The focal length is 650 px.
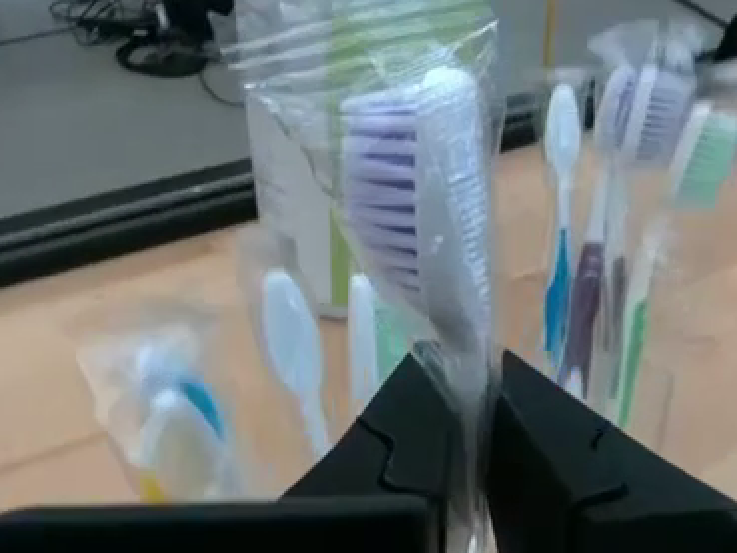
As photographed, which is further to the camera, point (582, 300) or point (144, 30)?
point (144, 30)

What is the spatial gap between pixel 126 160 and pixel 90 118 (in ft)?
0.88

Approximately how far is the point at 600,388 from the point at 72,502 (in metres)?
0.23

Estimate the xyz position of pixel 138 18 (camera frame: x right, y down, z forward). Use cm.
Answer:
(-85.6, -96.4, 242.0)

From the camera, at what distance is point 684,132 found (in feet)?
0.60

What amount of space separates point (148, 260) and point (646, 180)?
29.1 centimetres

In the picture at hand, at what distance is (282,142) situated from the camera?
287 millimetres

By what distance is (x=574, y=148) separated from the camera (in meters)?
0.23

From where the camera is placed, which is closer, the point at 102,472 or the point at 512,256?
the point at 102,472

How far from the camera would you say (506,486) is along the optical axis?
0.08m

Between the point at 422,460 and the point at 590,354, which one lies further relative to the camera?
the point at 590,354

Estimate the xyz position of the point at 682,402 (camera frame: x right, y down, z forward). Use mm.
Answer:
(162, 65, 328)

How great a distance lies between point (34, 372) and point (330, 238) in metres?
0.17

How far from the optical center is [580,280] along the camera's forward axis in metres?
0.24

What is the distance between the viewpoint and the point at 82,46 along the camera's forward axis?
233.6 cm

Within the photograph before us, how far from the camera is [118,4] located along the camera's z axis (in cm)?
250.1

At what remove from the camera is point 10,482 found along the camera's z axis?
294mm
